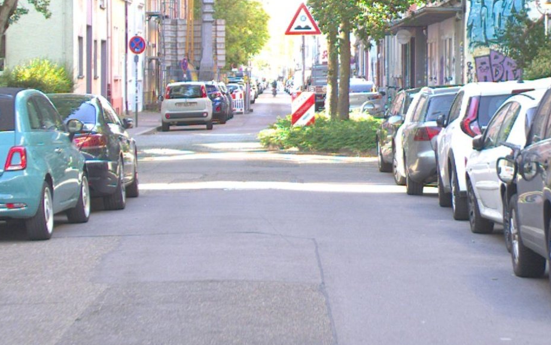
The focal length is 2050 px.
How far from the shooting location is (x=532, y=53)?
50325 millimetres

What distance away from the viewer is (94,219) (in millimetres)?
21979

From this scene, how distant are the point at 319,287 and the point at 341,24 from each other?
29.3 m

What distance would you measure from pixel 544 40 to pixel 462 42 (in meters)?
21.8

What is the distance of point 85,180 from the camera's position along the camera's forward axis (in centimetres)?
2112

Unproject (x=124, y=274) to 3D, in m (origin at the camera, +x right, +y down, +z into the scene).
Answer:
(-1.21, 0.81, 16.55)

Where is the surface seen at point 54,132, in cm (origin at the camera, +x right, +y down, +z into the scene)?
(-220, -39, 2052)

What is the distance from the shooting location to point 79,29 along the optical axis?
6358cm

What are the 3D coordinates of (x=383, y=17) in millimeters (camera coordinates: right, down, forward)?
(2339, -3325, 44349)

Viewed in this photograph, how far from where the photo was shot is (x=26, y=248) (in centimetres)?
1969

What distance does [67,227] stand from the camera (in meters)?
20.1

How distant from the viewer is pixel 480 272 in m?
17.0

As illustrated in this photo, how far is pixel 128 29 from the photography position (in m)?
76.7

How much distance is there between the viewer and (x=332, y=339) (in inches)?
487
